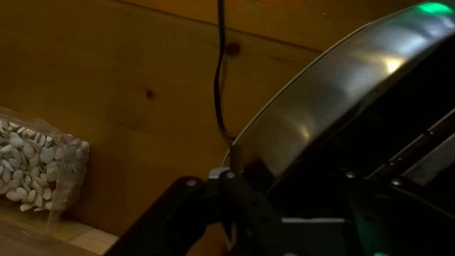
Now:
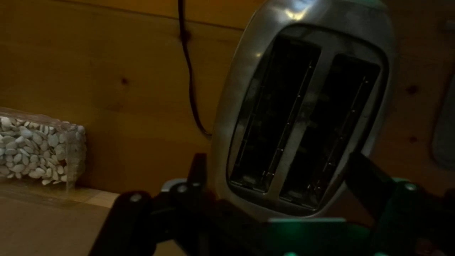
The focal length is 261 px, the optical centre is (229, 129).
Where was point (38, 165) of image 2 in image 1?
[21, 183]
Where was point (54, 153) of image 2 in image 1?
[44, 171]
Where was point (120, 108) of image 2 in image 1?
[138, 126]
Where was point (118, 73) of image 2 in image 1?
[145, 83]
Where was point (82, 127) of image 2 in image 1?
[87, 143]
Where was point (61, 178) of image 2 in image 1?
[45, 205]
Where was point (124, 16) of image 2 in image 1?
[165, 18]
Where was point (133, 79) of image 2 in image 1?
[161, 93]
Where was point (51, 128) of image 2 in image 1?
[49, 139]
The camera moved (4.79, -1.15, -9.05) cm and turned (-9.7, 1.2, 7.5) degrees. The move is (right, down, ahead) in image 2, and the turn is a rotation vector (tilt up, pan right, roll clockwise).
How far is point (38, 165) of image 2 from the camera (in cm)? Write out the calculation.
Same point in image 1: (21, 183)
Lens distortion: small
Without the rotation = (21, 183) rotated by (9.7, -1.2, -7.5) degrees = (24, 165)
Disparity in x = 24 - 38 = -14 px
Pixels from centre = 24 - 229 = -205 px
Depth = (focal length × move right - pixels from centre × move ahead) / disparity = (261 × 4.79 - (-205) × (-9.05)) / (-14) = (1250.19 - 1855.25) / (-14) = -605.06 / (-14) = 43.2 cm
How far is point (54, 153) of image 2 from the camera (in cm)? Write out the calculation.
Same point in image 1: (44, 171)
Lens distortion: small
Without the rotation = (44, 171) rotated by (9.7, -1.2, -7.5) degrees = (44, 151)
Disparity in x = 44 - 54 = -10 px
Pixels from centre = 44 - 229 = -185 px
Depth = (focal length × move right - pixels from centre × move ahead) / disparity = (261 × 4.79 - (-185) × (-9.05)) / (-10) = (1250.19 - 1674.25) / (-10) = -424.06 / (-10) = 42.4 cm
